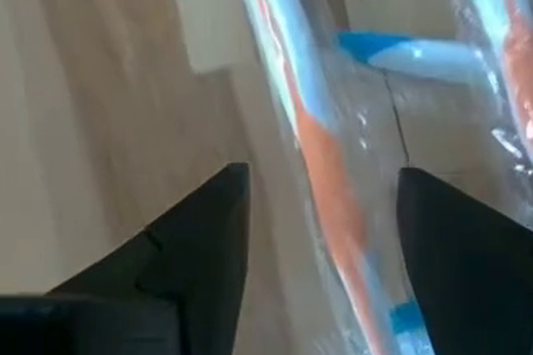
My fingers vs the orange toothbrush seen at column 295, row 119: how far apart, left to right? Should be 0.7 centimetres to the left.
How far does the TCP still need to travel forward to reach the level of the orange toothbrush seen at column 295, row 119? Around 3.4 centimetres to go.
